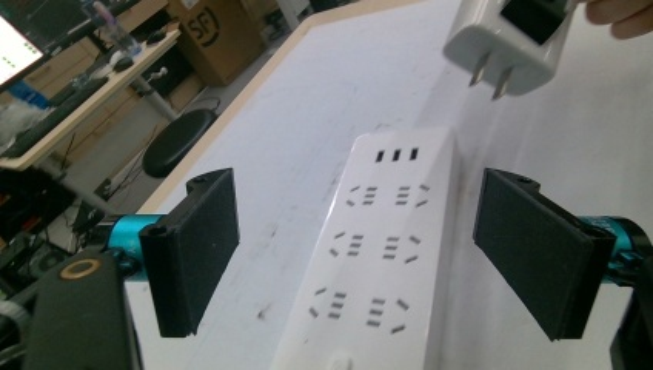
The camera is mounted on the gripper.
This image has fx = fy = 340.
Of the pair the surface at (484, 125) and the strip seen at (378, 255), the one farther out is the surface at (484, 125).
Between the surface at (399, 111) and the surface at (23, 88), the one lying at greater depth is the surface at (23, 88).
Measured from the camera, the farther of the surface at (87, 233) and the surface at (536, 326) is the surface at (87, 233).
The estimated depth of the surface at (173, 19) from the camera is 217 centimetres.
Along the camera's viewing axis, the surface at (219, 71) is 238 centimetres out.
